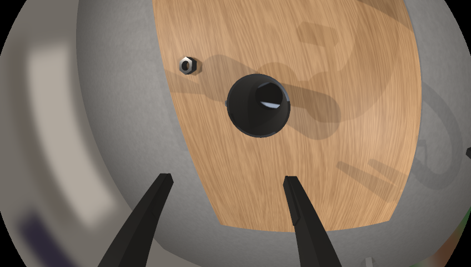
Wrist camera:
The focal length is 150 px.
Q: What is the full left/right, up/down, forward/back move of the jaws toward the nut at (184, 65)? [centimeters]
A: 10.4 cm left, 7.5 cm up, 23.1 cm forward.
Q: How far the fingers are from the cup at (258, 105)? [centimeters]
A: 17.7 cm.
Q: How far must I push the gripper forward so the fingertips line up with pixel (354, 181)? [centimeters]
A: 9.0 cm.
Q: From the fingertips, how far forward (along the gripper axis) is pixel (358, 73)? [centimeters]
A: 13.0 cm.
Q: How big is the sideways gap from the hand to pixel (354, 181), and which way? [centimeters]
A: 25.9 cm right.
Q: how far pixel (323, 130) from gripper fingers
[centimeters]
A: 21.1 cm.
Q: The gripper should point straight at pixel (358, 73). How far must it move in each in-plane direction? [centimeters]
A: 20.9 cm right, 8.9 cm up.
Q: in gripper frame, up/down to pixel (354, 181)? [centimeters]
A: 11.8 cm down.
